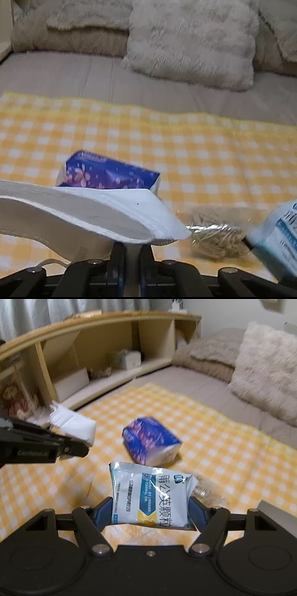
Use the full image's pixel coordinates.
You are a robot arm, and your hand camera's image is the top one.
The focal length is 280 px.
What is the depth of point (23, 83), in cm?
57.0
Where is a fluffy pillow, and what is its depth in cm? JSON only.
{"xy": [194, 24], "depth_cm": 58.8}
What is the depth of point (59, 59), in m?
0.69
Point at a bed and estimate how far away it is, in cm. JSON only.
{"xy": [171, 88], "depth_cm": 63.8}
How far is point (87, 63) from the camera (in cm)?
69.1
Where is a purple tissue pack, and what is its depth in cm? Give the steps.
Pixel: (111, 173)
Endpoints: (63, 167), (159, 176)
Apparent size = sqrt((159 - 63)^2 + (176 - 167)^2) = 96 px
Physical size ≈ 11.8 cm
Distance from the camera = focal length * physical size / apparent size = 280 * 11.8 / 96 = 34.4 cm
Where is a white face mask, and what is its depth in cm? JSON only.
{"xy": [74, 214], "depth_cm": 12.0}
